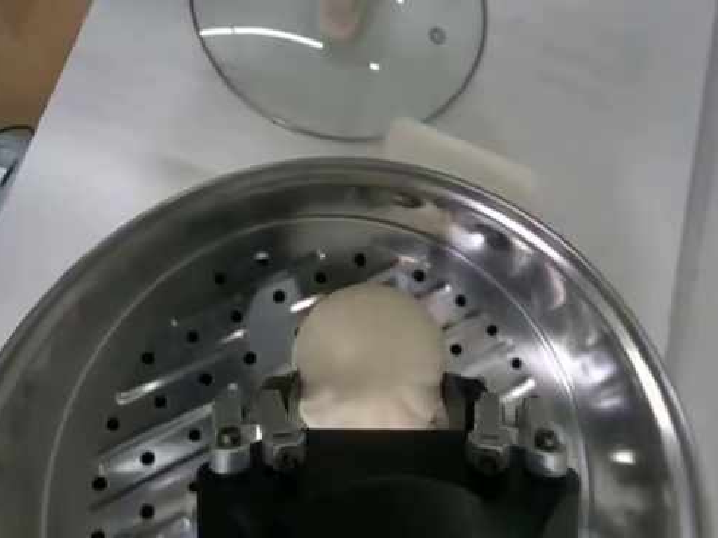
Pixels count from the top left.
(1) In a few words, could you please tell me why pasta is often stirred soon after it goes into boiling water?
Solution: To stop it sticking together
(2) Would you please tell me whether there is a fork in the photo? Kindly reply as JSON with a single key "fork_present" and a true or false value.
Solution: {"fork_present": false}
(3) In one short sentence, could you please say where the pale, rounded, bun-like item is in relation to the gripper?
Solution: It is between the gripper's two jaws.
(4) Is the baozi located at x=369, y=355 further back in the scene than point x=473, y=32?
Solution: nope
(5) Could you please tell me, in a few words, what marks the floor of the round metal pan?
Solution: Small round holes and raised ridges
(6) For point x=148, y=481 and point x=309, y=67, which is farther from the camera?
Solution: point x=309, y=67
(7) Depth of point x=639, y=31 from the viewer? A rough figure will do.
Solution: 51 cm
